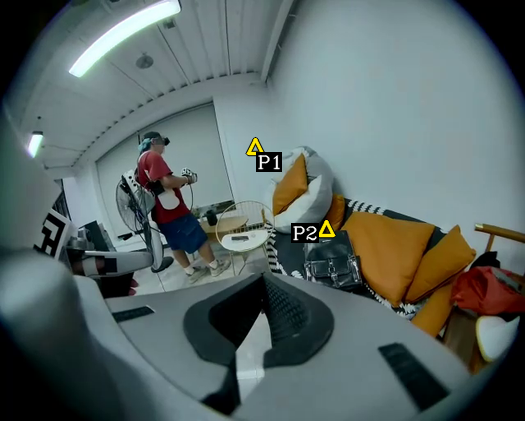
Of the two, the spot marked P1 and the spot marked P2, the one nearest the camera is the spot marked P2.
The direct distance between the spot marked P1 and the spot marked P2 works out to 6 feet.
